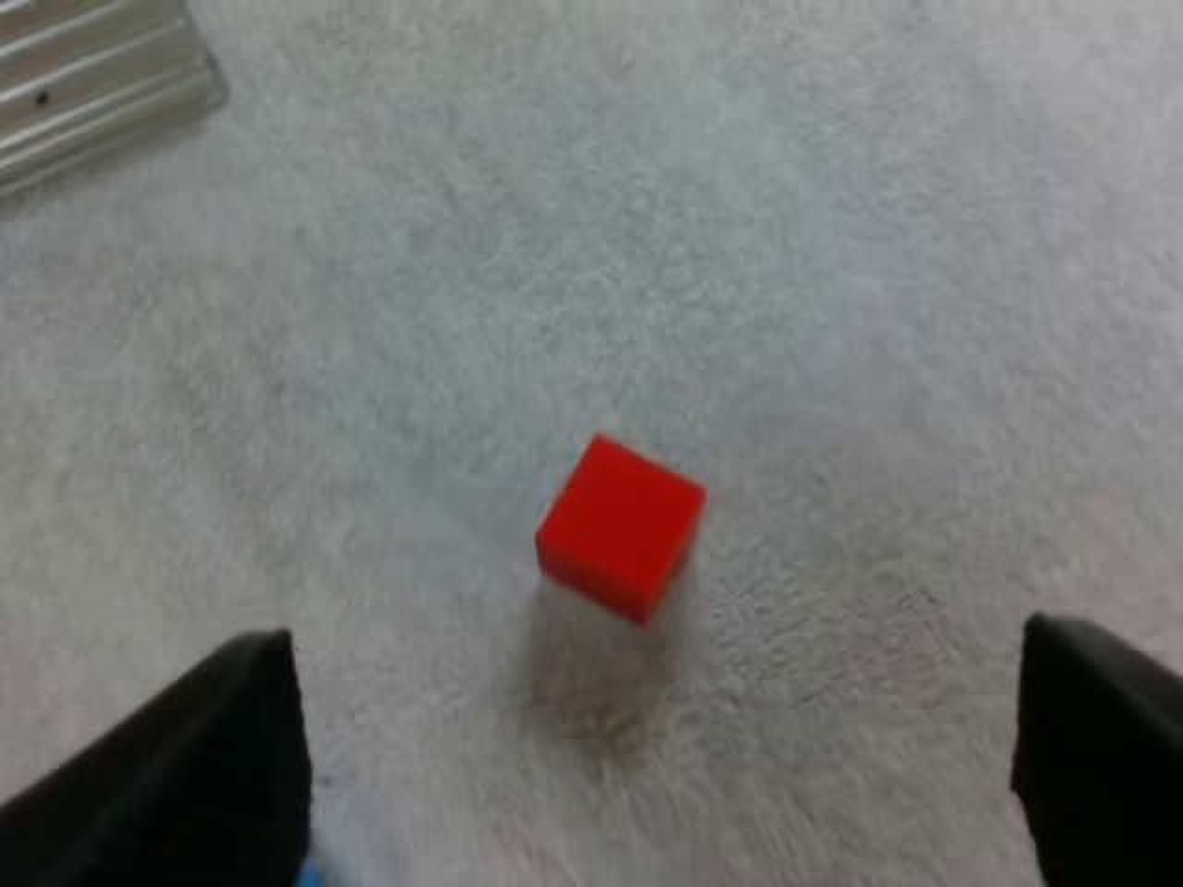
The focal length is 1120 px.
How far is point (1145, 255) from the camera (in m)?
0.407
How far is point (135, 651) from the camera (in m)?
0.352
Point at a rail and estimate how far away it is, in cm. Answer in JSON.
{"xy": [93, 76], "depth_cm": 41.9}
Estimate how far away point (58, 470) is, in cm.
37.3
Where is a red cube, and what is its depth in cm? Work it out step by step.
Position in the image: (623, 523)
Endpoints: (557, 496), (682, 560)
Apparent span = √((682 - 557)² + (560 - 496)²) = 140 px
True span ≈ 4.1 cm
Depth = focal length × true span / apparent span = 1120 × 4.1 / 140 = 32.8 cm
